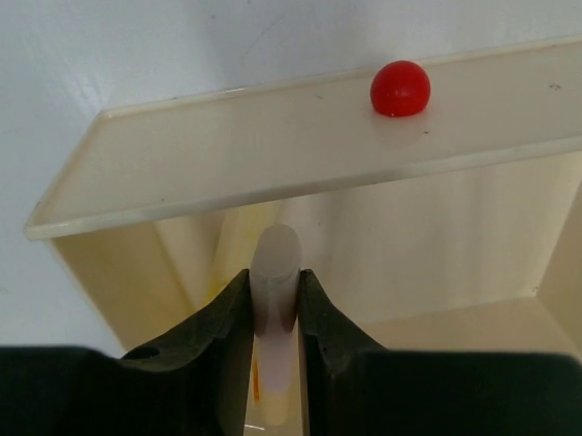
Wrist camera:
What's the distance from my viewpoint to pixel x=522, y=301 (m)?
0.257 m

Who's closer to the camera, pixel x=234, y=292 or pixel x=116, y=79?
pixel x=234, y=292

Can you see whether pixel x=575, y=40 or pixel x=6, y=3 is farther from the camera?
pixel x=575, y=40

Could you work out the distance between pixel x=116, y=79 and pixel x=470, y=7 (m)?
0.135 m

